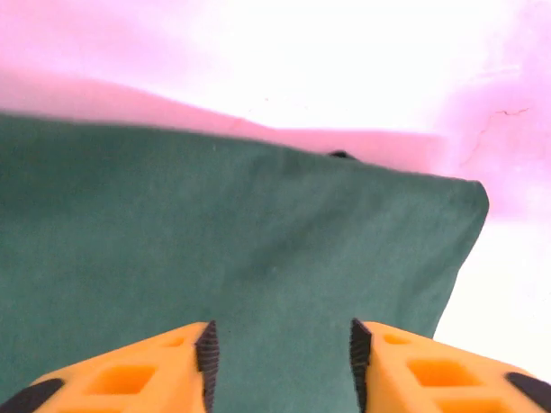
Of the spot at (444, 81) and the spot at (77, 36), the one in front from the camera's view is the spot at (77, 36).
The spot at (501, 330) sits 378 mm from the camera.
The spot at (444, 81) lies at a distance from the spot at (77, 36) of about 249 mm.
